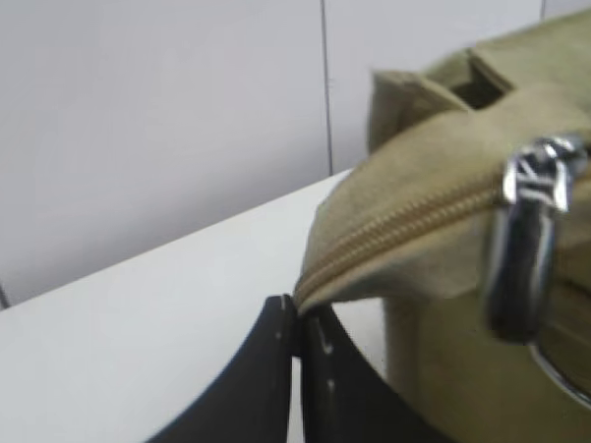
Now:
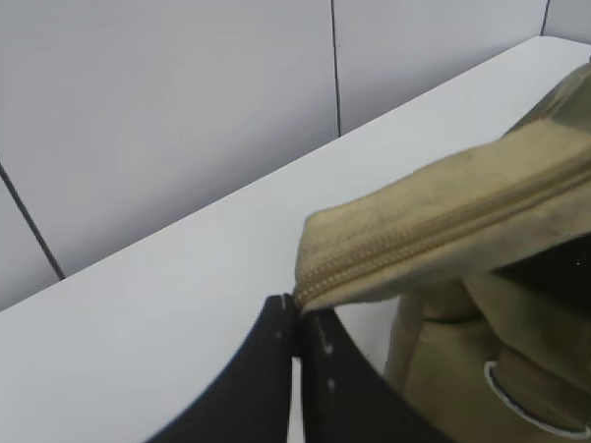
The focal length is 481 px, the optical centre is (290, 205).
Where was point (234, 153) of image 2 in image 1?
[216, 180]
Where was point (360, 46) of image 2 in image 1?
[352, 84]
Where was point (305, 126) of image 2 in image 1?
[293, 161]
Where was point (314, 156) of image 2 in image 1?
[303, 188]
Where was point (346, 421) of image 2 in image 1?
on the gripper
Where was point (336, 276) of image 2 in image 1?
moved
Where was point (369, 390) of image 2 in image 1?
on the gripper
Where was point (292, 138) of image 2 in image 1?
[279, 173]
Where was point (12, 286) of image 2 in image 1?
out of view
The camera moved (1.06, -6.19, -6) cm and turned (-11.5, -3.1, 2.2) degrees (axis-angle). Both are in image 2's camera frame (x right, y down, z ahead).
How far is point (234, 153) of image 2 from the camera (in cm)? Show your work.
Same point in image 1: (216, 180)
Lens distortion: small
Corrected for the turn = (216, 180) rotated by (11.5, 3.1, -2.2) degrees = (238, 84)
Parallax in y = 84 - 153 = -69 px
Pixels from centre = 84 - 205 = -121 px
Depth = (focal length · move down - pixels from centre · move ahead) / parallax = (481 · (-6.19) - (-121) · (-6)) / (-69) = (-2977.39 - 726) / (-69) = -3703.39 / (-69) = 53.7 cm
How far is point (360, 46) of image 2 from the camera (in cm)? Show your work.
Same point in image 1: (352, 84)
Lens distortion: small
Corrected for the turn = (352, 84) rotated by (11.5, 3.1, -2.2) degrees = (377, -30)
Parallax in y = -30 - 46 = -76 px
Pixels from centre = -30 - 205 = -235 px
Depth = (focal length · move down - pixels from centre · move ahead) / parallax = (481 · (-6.19) - (-235) · (-6)) / (-76) = (-2977.39 - 1410) / (-76) = -4387.39 / (-76) = 57.7 cm
